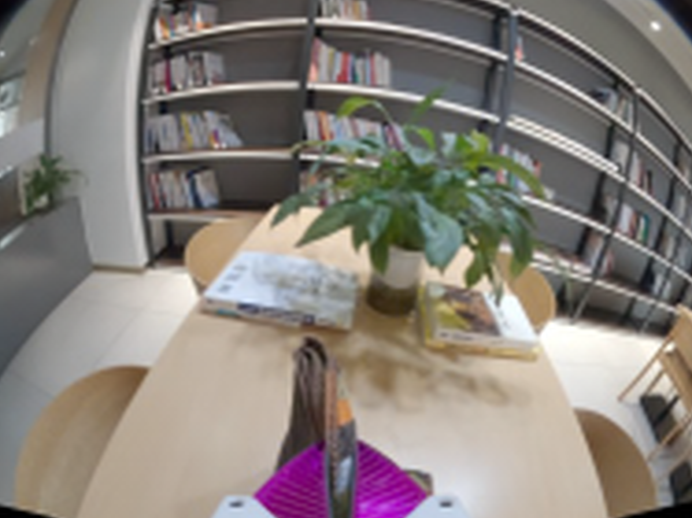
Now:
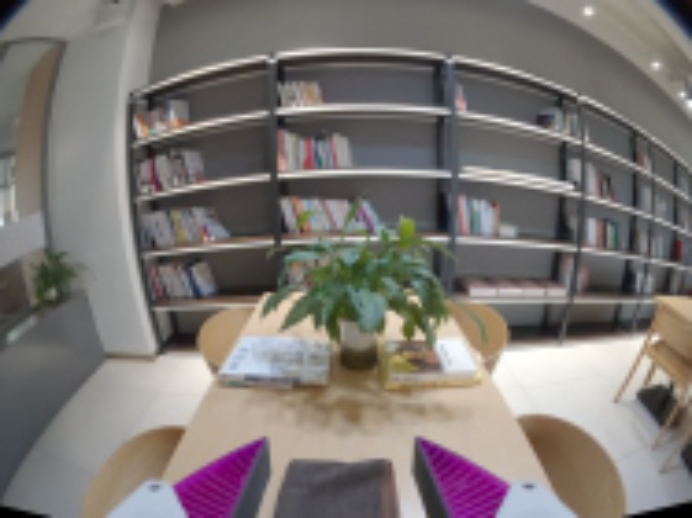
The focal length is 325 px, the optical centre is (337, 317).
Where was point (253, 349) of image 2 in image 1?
[253, 268]
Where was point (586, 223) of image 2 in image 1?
[622, 209]
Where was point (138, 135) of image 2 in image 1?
[158, 36]
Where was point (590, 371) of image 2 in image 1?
[599, 360]
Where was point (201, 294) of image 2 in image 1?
[202, 205]
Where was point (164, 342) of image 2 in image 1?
[156, 254]
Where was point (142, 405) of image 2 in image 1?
[123, 322]
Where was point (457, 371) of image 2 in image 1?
[515, 339]
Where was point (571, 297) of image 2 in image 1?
[594, 278]
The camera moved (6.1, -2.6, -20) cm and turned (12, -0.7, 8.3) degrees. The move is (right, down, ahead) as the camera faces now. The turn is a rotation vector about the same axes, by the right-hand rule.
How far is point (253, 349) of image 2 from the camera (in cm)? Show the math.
Match in image 1: (253, 268)
Lens distortion: small
Corrected for the turn = (253, 268) rotated by (-12, 0.7, -8.3) degrees = (256, 348)
Disparity in x = 256 - 253 = 3 px, too small to triangulate
Depth ≈ 81.8 cm
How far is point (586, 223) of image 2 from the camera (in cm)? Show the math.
Match in image 1: (622, 209)
Lens distortion: too large to triangulate
Depth ≈ 186.9 cm
